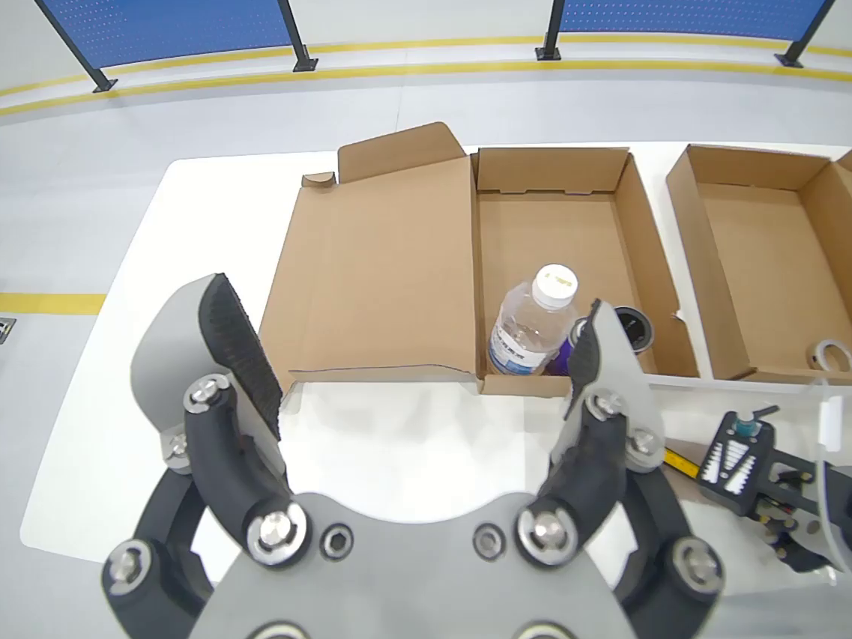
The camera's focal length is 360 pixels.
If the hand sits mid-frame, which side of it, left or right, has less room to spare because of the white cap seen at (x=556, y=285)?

right

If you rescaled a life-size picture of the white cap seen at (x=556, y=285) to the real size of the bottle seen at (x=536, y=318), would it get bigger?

yes

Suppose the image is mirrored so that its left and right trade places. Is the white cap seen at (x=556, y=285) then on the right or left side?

left

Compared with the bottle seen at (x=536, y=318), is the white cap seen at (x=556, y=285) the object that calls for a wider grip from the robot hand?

no

